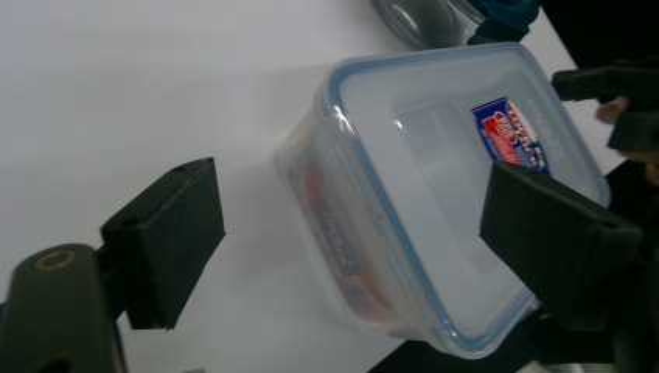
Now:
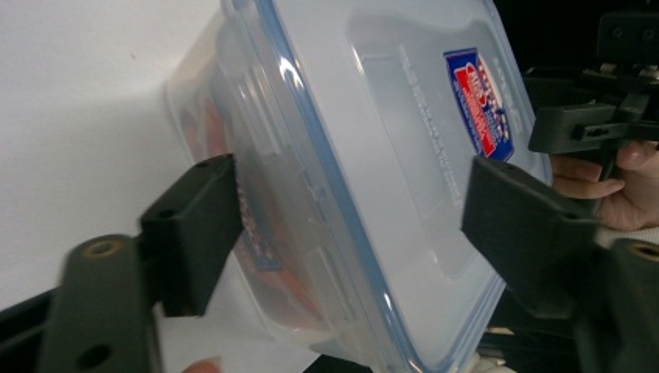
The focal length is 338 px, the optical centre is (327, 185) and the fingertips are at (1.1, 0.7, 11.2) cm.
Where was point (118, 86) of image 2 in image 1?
[246, 157]
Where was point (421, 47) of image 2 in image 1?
[451, 109]
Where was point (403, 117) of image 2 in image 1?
[436, 163]
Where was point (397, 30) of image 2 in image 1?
[430, 102]
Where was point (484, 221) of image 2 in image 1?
[506, 228]
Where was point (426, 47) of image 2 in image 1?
[456, 108]
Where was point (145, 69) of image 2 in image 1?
[264, 144]
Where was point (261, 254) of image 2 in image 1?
[346, 263]
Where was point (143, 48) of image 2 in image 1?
[265, 130]
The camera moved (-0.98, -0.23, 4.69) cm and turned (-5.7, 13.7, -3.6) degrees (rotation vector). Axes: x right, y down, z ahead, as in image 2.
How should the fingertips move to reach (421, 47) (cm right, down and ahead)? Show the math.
In image 1: (451, 109)
Lens distortion: small
Corrected for the turn = (451, 109) rotated by (5.7, -13.7, 3.6) degrees = (372, 83)
Disparity in x = 372 - 421 = -49 px
Pixels from centre = 372 - 327 = 45 px
Depth = (focal length · move right - pixels from centre · move ahead) / disparity = (338 · (-0.98) - 45 · 4.69) / (-49) = (-331.24 - 211.05) / (-49) = -542.29 / (-49) = 11.1 cm
Right of the camera = (x - centre x) · depth / focal length = (421 - 327) · 11.1 / 338 = 3.1 cm
Down from the camera = (y - centre y) · depth / focal length = (47 - 185) · 11.1 / 338 = -4.5 cm
From the fingertips = (right, down, depth) - fingertips = (3.1, -4.5, 11.1) - (1.1, 0.7, 11.2) = (2.0, -5.2, -0.1) cm
If I closed now, would that point be between the fingertips? no
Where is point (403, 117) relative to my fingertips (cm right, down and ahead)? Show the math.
In image 1: (436, 163)
Lens distortion: small
Corrected for the turn = (436, 163) rotated by (5.7, -13.7, 3.6) degrees = (354, 135)
Disparity in x = 354 - 403 = -49 px
Pixels from centre = 354 - 327 = 27 px
Depth = (focal length · move right - pixels from centre · move ahead) / disparity = (338 · (-0.98) - 27 · 4.69) / (-49) = (-331.24 - 126.63) / (-49) = -457.87 / (-49) = 9.3 cm
Right of the camera = (x - centre x) · depth / focal length = (403 - 327) · 9.3 / 338 = 2.1 cm
Down from the camera = (y - centre y) · depth / focal length = (117 - 185) · 9.3 / 338 = -1.9 cm
From the fingertips = (right, down, depth) - fingertips = (2.1, -1.9, 9.3) - (1.1, 0.7, 11.2) = (1.0, -2.6, -1.9) cm
If I closed now, would that point be between the fingertips? no
